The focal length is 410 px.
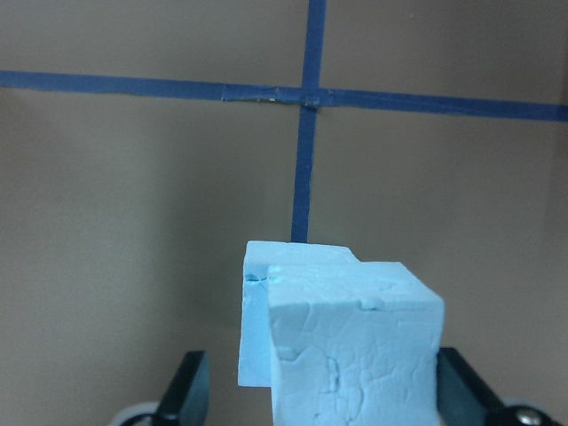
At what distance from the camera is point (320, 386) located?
14.3cm

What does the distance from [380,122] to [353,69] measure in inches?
1.36

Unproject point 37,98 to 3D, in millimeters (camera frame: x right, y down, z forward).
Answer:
(-142, -66, 235)

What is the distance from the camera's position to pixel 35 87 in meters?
0.234

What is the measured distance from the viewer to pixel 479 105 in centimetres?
24.4

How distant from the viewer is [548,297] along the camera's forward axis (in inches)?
10.33

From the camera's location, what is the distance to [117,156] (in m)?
0.241

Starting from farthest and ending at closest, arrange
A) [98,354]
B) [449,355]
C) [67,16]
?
[98,354], [67,16], [449,355]

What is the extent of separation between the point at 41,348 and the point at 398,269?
223mm

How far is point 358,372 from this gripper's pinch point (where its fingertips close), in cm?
2.2

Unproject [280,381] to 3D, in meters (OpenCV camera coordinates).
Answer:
(-0.002, 0.058, 0.143)

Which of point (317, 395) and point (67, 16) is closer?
point (317, 395)

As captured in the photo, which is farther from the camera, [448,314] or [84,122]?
[448,314]

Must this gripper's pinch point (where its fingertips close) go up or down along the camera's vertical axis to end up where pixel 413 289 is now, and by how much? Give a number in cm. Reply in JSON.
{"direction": "up", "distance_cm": 3.0}

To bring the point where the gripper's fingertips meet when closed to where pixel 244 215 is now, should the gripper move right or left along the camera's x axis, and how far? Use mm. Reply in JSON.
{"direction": "left", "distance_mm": 38}

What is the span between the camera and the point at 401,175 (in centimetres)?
24.8

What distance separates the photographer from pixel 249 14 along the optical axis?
23.3cm

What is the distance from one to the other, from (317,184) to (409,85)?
3.10 inches

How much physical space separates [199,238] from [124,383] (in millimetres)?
106

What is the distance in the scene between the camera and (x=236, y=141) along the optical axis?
0.242 m

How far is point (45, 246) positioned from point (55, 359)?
0.237 ft

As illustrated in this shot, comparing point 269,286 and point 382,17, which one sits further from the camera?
point 382,17

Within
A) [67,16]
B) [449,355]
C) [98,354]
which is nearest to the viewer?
[449,355]

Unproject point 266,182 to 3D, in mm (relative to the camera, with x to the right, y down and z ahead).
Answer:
(-12, -19, 246)

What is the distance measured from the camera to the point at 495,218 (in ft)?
0.833

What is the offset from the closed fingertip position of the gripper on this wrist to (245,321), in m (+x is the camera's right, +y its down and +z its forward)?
(-0.032, -0.007, 0.035)
